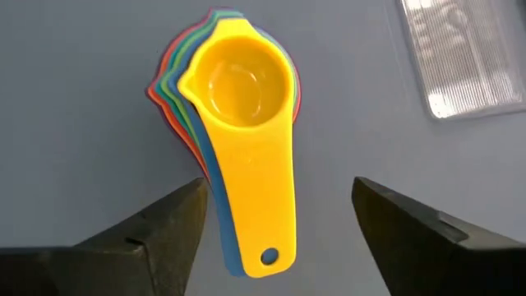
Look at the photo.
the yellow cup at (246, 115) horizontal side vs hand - left
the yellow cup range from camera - 5.5 inches
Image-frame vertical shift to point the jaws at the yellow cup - up
